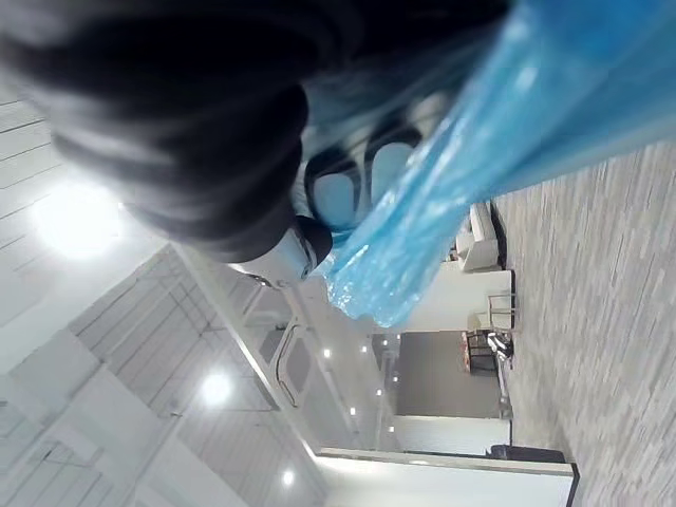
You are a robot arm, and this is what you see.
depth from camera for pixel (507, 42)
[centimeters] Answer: 6.6 cm
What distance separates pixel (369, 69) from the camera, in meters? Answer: 0.068 m
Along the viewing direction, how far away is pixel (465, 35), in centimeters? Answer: 6.6 cm
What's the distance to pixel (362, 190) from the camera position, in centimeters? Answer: 10.2 cm
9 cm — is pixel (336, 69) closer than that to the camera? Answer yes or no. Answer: Yes
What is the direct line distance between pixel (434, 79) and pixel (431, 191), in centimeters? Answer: 2.9 cm
